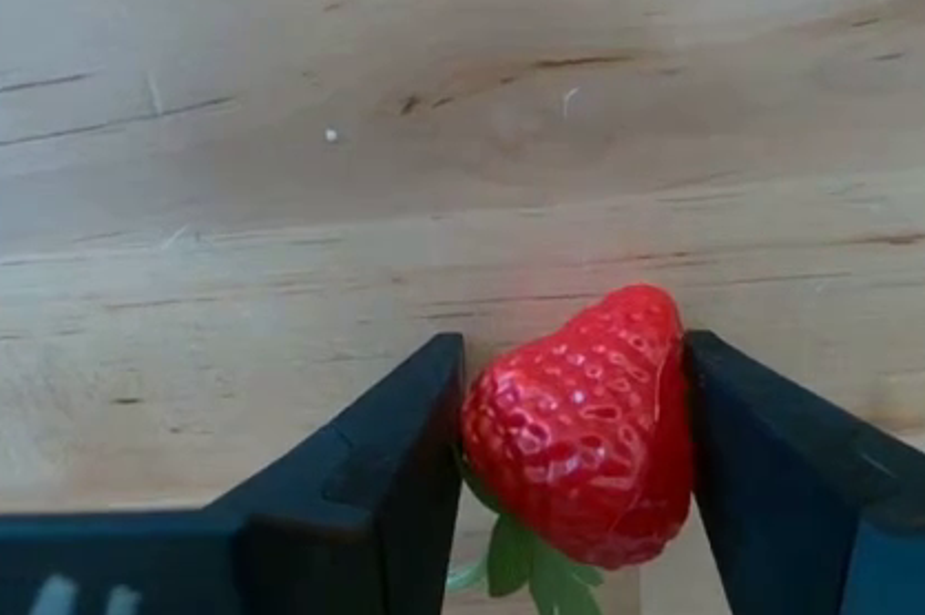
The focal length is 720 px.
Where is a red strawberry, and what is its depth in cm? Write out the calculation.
Pixel: (578, 450)
Edges: (566, 323), (588, 563)
Size in pixels = √((588 - 566)² + (563 - 323)²) = 241 px
Actual size ≈ 3.1 cm
Distance from the camera = focal length · actual size / size in pixels = 720 · 3.1 / 241 = 9.3 cm
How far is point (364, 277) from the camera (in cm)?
10.1
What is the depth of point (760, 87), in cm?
9.2
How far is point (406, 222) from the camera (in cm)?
9.8
